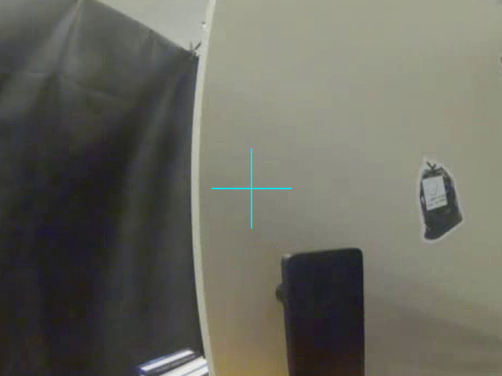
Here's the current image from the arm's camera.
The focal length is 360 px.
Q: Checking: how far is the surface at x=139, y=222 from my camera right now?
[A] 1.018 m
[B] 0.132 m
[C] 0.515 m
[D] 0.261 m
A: [A] 1.018 m
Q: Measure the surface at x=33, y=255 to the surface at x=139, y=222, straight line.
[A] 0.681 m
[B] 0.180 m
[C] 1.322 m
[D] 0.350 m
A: [D] 0.350 m
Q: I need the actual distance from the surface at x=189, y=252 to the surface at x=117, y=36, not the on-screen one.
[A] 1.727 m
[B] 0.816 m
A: [B] 0.816 m
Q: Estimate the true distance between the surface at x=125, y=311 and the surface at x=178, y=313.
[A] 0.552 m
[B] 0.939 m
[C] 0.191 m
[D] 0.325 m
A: [C] 0.191 m
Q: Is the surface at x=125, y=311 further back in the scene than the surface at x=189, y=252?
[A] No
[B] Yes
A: [A] No
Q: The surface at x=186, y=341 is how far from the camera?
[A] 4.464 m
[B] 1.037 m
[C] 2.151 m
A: [B] 1.037 m
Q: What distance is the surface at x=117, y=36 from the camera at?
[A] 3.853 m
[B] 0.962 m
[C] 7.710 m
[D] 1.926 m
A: [B] 0.962 m
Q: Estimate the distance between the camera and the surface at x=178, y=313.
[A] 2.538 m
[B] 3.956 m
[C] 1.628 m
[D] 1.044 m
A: [D] 1.044 m
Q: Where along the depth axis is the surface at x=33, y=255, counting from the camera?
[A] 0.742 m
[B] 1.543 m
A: [A] 0.742 m
